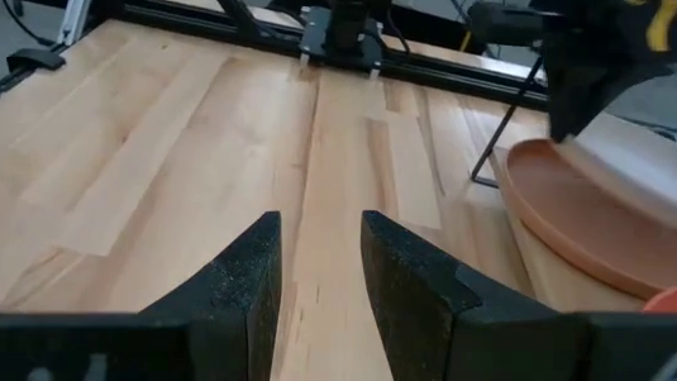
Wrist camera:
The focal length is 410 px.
Gripper needs to face the orange plate at pixel <634, 253>. What's the shift across and up/down? Answer in a sentence. It needs 10.6 inches right and 5.3 inches down.
How far past the fingertips, in the pointing direction, is the orange plate at pixel <634, 253>? Tell me briefly. 7.3 inches from the fingertips.
